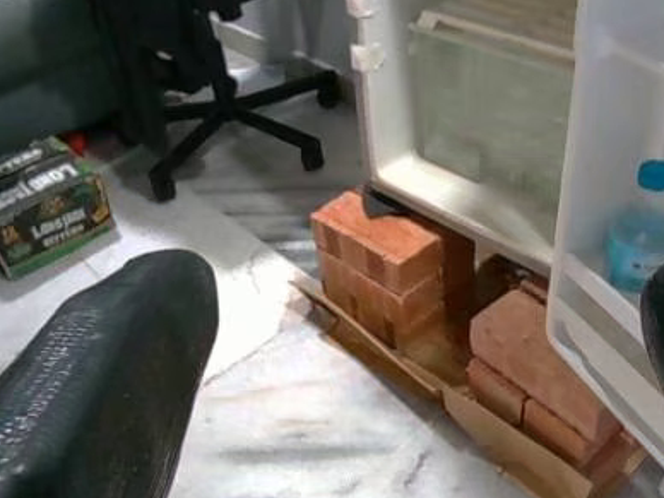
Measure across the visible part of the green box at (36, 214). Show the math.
Actual size ≈ 22.1 cm
Edge pixels: (9, 154), (57, 259)
Apparent size = √((57 - 9)² + (259 - 154)²) = 115 px
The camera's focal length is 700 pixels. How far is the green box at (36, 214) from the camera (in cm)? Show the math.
Distance = focal length × actual size / apparent size = 700 × 22.1 / 115 = 134.5 cm
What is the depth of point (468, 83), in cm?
93.1
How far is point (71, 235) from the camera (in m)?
1.317
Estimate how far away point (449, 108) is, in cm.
98.2
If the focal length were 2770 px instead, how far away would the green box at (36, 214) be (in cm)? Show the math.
Distance = focal length × actual size / apparent size = 2770 × 22.1 / 115 = 532.3 cm
